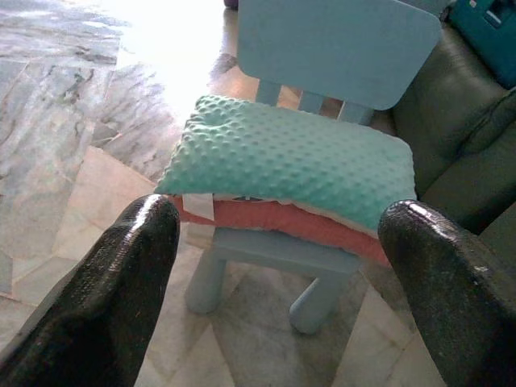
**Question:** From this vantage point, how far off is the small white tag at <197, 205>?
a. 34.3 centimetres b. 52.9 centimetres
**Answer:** b

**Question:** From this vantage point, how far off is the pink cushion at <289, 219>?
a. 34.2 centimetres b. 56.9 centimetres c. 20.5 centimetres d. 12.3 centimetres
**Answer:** b

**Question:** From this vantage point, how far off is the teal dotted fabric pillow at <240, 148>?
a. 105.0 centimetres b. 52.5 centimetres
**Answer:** b

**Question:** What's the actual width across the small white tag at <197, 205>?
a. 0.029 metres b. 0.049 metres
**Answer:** b

